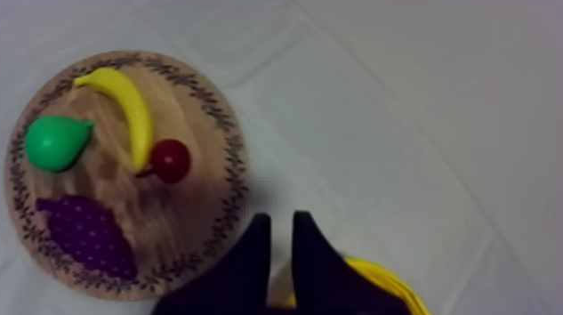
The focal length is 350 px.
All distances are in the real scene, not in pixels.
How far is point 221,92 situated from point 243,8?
0.523 ft

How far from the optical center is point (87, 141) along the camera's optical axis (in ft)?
1.211

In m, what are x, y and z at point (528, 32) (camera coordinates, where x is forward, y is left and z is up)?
(0.322, -0.300, 0.154)

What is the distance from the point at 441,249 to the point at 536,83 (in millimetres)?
277

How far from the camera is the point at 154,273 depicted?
342 millimetres

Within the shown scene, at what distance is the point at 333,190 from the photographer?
1.445ft

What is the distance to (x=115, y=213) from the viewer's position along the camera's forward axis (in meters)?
0.357

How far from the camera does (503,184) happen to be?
463 millimetres

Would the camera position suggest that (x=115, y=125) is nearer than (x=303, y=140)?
Yes

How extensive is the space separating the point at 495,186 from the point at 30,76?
706 mm

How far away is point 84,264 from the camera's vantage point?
0.972ft

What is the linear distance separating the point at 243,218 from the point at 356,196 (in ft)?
0.507

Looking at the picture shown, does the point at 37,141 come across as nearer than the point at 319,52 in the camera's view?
Yes

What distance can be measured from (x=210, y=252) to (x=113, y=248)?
0.350 ft

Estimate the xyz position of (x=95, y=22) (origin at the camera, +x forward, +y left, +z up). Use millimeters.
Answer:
(414, 266, 191)

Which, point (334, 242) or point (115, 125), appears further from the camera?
point (334, 242)

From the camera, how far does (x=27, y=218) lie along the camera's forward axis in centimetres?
31.5

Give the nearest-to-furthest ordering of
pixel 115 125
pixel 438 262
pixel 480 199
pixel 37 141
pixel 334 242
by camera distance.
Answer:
pixel 37 141, pixel 115 125, pixel 334 242, pixel 438 262, pixel 480 199

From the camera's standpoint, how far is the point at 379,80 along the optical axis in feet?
1.693

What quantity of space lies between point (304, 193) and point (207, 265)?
149 mm

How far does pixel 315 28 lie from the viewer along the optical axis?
20.30 inches

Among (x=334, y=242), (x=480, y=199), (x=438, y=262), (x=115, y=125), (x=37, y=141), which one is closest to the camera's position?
(x=37, y=141)

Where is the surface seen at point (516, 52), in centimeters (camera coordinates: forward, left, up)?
(34.8, -29.5, 13.5)
